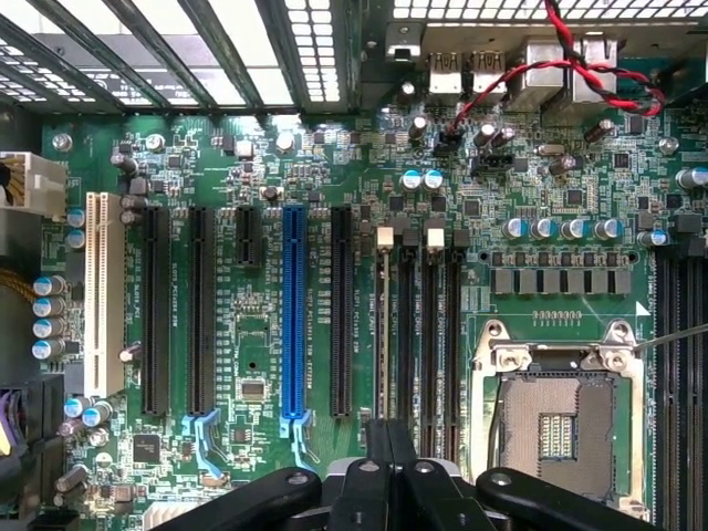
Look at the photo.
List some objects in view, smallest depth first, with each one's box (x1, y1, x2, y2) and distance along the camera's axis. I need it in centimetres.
- thin metal rod: [177, 0, 263, 108]; 12.6 cm
- thin metal rod: [27, 0, 171, 107]; 12.6 cm
- thin metal rod: [0, 15, 125, 111]; 16.4 cm
- thin metal rod: [103, 0, 218, 108]; 16.9 cm
- white plastic connector: [0, 152, 67, 220]; 17.7 cm
- white PCI slot: [84, 192, 125, 398]; 17.9 cm
- silver cylindrical capacitor: [584, 118, 614, 144]; 18.1 cm
- silver cylindrical capacitor: [490, 127, 516, 148]; 18.2 cm
- black expansion slot: [187, 207, 216, 416]; 18.4 cm
- silver cylindrical capacitor: [676, 167, 708, 189]; 18.5 cm
- silver cylindrical capacitor: [32, 339, 65, 361]; 18.5 cm
- silver cylindrical capacitor: [593, 218, 623, 240]; 18.5 cm
- silver cylindrical capacitor: [529, 218, 554, 239]; 18.5 cm
- silver cylindrical capacitor: [501, 218, 524, 239]; 18.6 cm
- black expansion slot: [331, 206, 354, 417]; 18.6 cm
- silver cylindrical capacitor: [399, 170, 423, 192]; 18.6 cm
- blue expansion slot: [281, 205, 306, 421]; 18.6 cm
- silver cylindrical capacitor: [33, 275, 67, 296]; 18.6 cm
- black memory slot: [140, 207, 171, 416]; 18.7 cm
- silver cylindrical capacitor: [55, 465, 88, 492]; 18.9 cm

